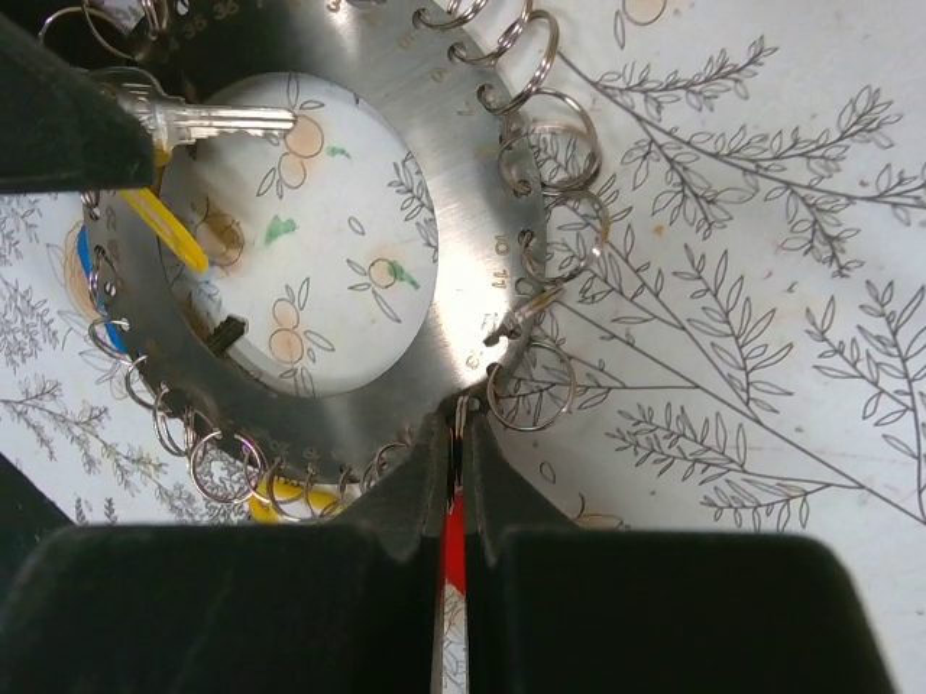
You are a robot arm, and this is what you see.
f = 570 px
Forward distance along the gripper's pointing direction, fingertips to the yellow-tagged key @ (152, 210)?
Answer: 4.9 centimeters.
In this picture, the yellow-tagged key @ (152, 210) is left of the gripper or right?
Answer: Left.
